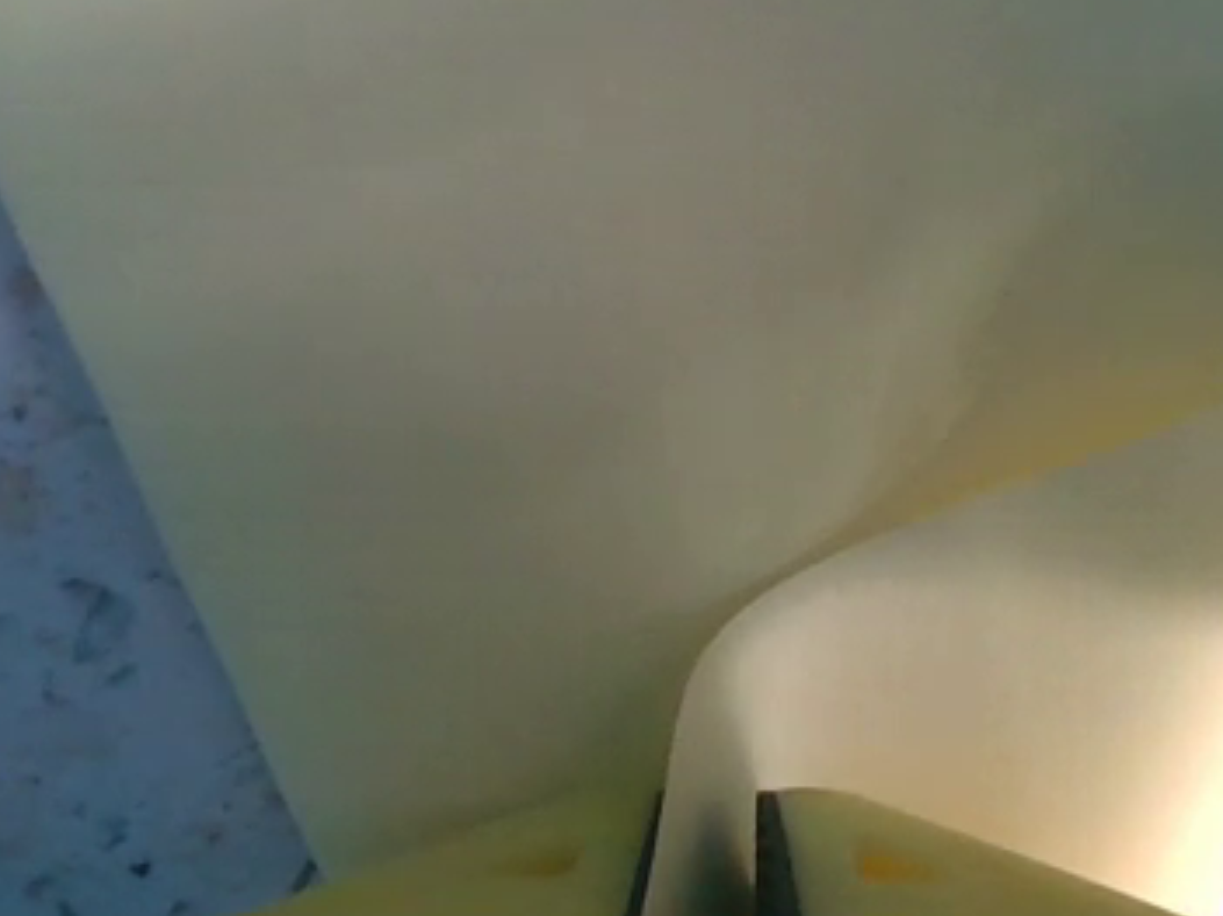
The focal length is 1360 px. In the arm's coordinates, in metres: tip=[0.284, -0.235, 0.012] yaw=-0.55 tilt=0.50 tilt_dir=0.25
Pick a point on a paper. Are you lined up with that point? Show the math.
Paper: pixel (628, 43)
Where the gripper would land: (715, 851)
Error right in the image ≈ -0.006 m
Error up in the image ≈ 0.054 m
Image right, in the arm's axes = (cos(yaw), sin(yaw)) = (cos(-0.55), sin(-0.55)) = (0.853, -0.523)
Image up, in the arm's axes = (-sin(yaw), cos(yaw)) = (0.523, 0.853)
Move = error right · image right + error up · image up = -0.006 · (0.853, -0.523) + 0.054 · (0.523, 0.853) = (0.023, 0.049) m
Goal = tip + move = (0.284, -0.235) + (0.023, 0.049) = (0.307, -0.186) m
Length of the move = √(0.023² + 0.049²) = 0.054 m
Lined up (within 0.02 m)? 0.054 ≥ 0.02, so no
